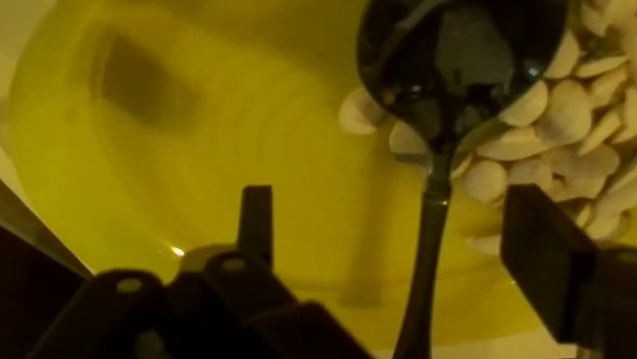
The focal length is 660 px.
[request] Measure how far the point at (501, 157) and the spoon near (455, 79) are from each other. A rough figure will do. Write numbers in words.
[reply] four centimetres
[request] Measure how far the point at (194, 276) and the point at (148, 209) are from each other. A rough figure will do. Write numbers in words.
[reply] nine centimetres
[request] Measure how far the point at (633, 103) and the point at (101, 23) are from each other. A rough figure will do. Write numbers in words.
[reply] thirteen centimetres
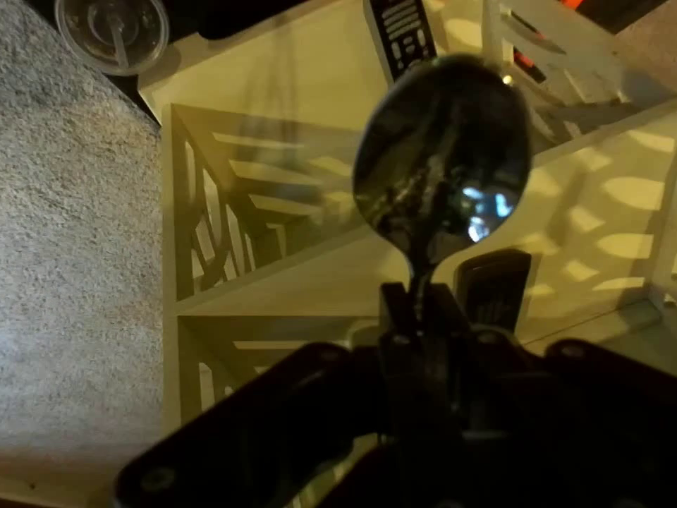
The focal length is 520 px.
[request] Measure how far the shiny metal spoon near (443, 155) and the point at (192, 358) are from each other. A rough figure will do. Write numbers in words.
[reply] twenty-nine centimetres
[request] Measure how far the point at (94, 418) and the point at (372, 452) are from each other. A rough figure will do. Write numbers in words.
[reply] two hundred three centimetres
[request] Measure how far the point at (261, 329) and the point at (540, 85) are from each other. A rough figure will do. Write numbers in words.
[reply] thirty-six centimetres
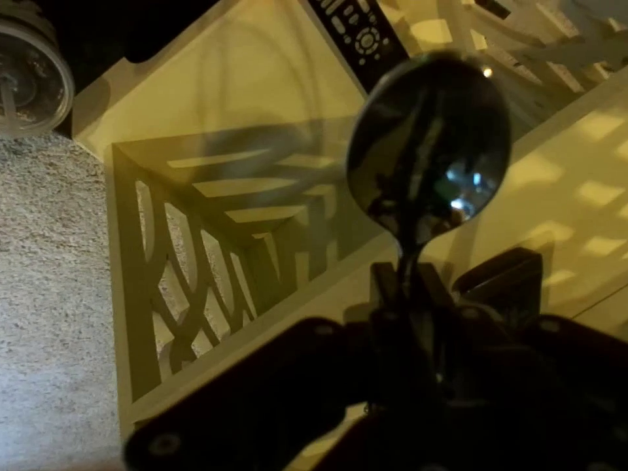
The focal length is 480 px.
[request] Measure how far the shiny metal spoon near (428, 146) and the point at (103, 241) are from each other. A rough figure will do. Write numbers in words.
[reply] one hundred twenty-one centimetres
[request] Measure how far the point at (339, 231) and the point at (425, 259) are from each other. A rough figure will do. Write numbers in words.
[reply] thirty-six centimetres
[request] Measure how far the point at (74, 398) and the point at (176, 81) are from each other. A rough figure will do. Write numbers in words.
[reply] one hundred forty-three centimetres
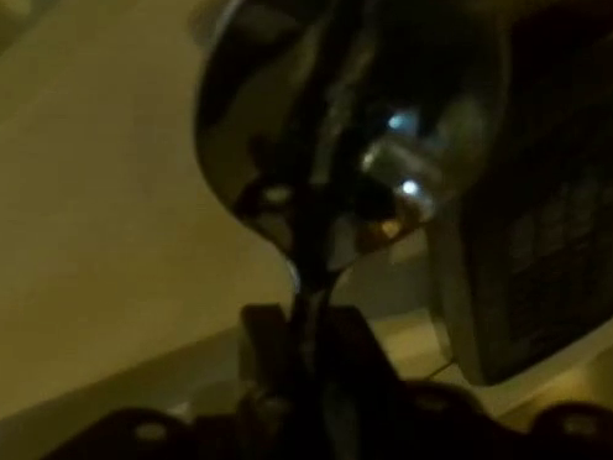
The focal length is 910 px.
[request] Measure how far the point at (491, 26) and the fork near (354, 84) are from each other. A rough figure will do. Write numbers in words.
[reply] two centimetres
[request] Measure how far the point at (528, 307) and the point at (375, 22) are from each other. A rough figure will do. Write numbers in words.
[reply] thirteen centimetres
[request] Measure how far the point at (31, 130) and the point at (89, 124) are from each other. A rough figure will do. Write numbers in words.
[reply] one centimetre
